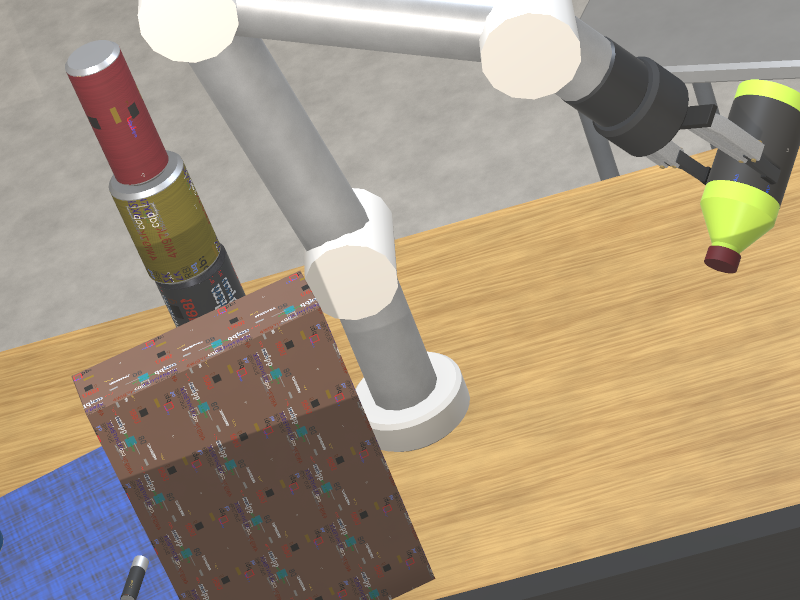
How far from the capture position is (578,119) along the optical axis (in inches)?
172.67

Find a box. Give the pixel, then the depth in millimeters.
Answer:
[254, 457], 2194 millimeters

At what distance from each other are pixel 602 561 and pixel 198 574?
2.211 ft

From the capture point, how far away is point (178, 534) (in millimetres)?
2210

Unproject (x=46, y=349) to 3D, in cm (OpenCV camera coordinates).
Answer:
(-36.6, 5.1, 277.5)

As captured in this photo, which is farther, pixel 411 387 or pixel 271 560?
pixel 411 387

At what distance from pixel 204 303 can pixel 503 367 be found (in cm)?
29.0

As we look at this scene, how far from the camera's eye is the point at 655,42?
363.7 cm

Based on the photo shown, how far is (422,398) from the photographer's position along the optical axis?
2.459 metres

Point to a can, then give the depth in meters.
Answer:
(168, 224), 2.485 meters

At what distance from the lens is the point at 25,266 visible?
4.558 metres

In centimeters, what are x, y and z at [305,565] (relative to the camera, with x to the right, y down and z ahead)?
(-8.0, 22.5, 226.8)

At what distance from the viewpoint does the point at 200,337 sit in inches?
84.89

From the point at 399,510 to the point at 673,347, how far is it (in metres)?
0.346

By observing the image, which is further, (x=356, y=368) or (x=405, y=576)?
(x=356, y=368)

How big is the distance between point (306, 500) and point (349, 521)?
0.048 meters

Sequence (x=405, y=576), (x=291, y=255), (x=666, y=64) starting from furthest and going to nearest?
(x=291, y=255) > (x=666, y=64) > (x=405, y=576)

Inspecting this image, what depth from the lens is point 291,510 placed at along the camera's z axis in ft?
7.329

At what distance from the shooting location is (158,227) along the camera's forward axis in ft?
8.151
